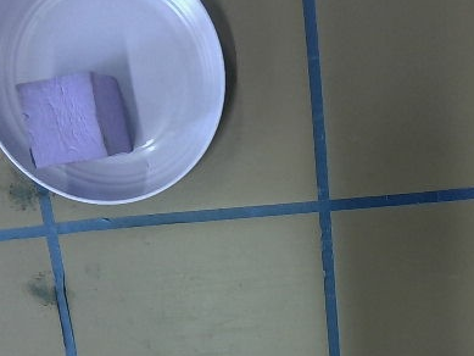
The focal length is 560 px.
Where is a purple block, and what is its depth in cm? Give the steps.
Location: (74, 111)
Opposite edges: (27, 127), (124, 108)
Apparent size = √((124 − 27)² + (127 − 108)²) = 99 px
Physical size ≈ 7.5 cm
Depth = focal length × physical size ÷ apparent size = 560 × 7.5 ÷ 99 = 42.4 cm
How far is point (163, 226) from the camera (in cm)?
48.8
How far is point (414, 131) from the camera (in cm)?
46.8
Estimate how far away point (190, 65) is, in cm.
45.5
